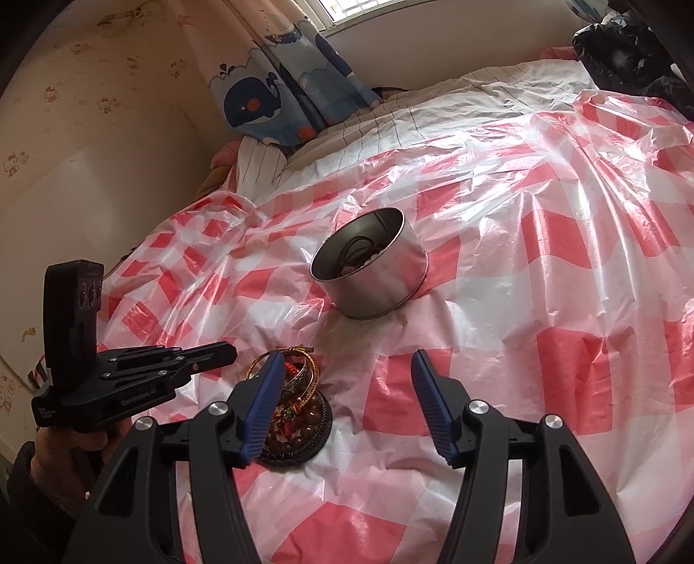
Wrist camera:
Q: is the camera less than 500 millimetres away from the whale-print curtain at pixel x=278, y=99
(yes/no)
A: no
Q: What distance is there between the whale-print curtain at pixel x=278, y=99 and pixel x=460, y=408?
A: 1062 millimetres
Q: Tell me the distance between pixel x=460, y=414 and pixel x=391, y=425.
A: 83 millimetres
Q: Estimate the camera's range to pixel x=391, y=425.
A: 146 millimetres
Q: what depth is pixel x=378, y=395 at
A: 165 millimetres
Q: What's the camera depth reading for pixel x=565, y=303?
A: 118 millimetres
